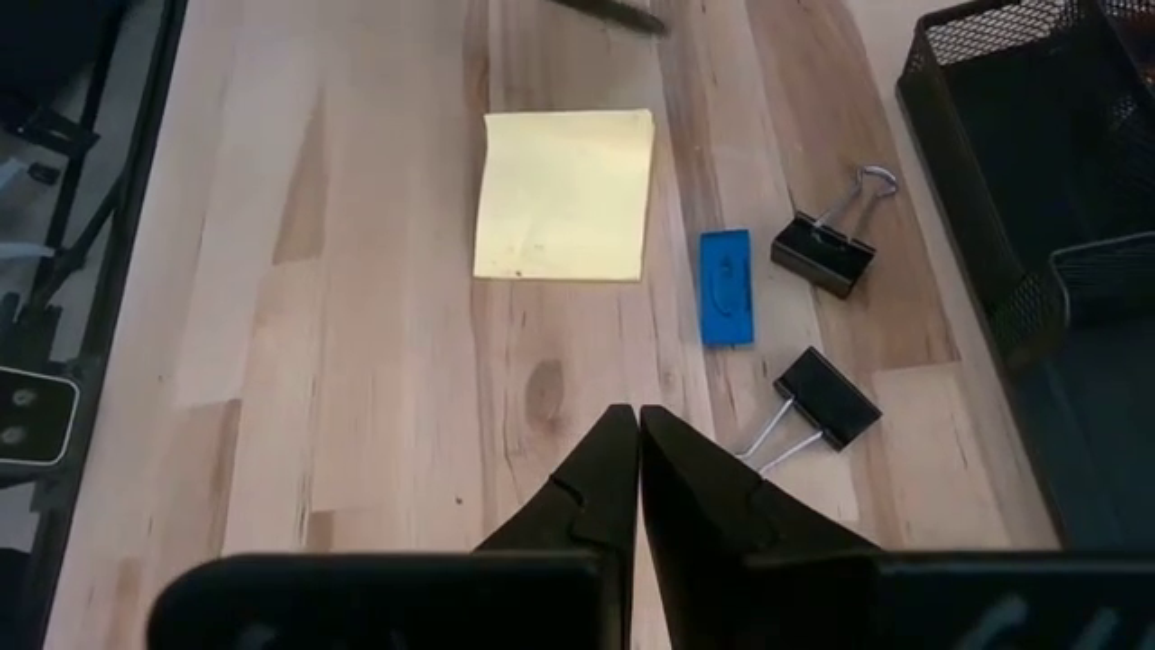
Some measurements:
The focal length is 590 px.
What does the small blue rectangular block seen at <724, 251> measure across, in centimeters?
2.0 cm
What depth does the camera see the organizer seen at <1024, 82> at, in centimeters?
22.5 cm
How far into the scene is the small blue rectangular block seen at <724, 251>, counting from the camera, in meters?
0.234 m
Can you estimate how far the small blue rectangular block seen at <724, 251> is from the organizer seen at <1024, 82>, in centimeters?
13.3 cm
